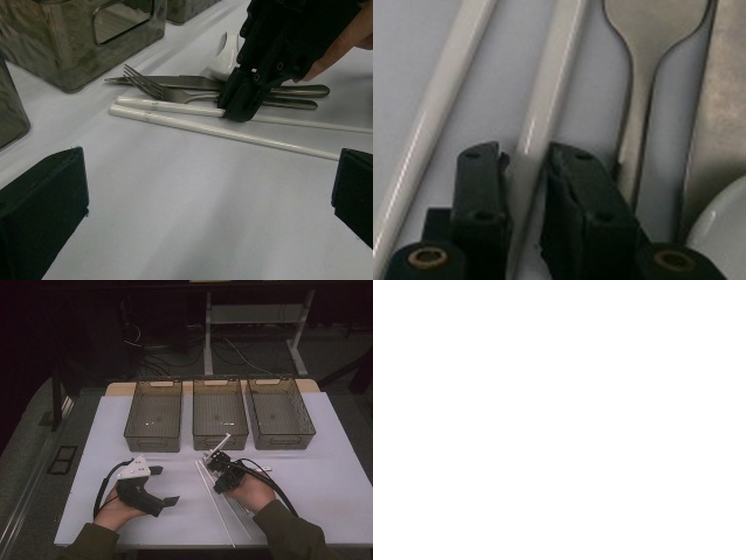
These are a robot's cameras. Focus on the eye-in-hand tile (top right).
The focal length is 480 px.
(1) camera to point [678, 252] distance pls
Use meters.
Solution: 0.070 meters
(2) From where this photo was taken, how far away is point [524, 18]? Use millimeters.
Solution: 109 millimeters
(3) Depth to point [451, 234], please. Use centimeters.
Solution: 6.9 centimeters
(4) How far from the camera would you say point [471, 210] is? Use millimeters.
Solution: 71 millimeters
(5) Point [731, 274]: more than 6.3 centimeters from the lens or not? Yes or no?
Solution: yes
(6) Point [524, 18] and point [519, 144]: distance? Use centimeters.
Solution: 2.9 centimeters
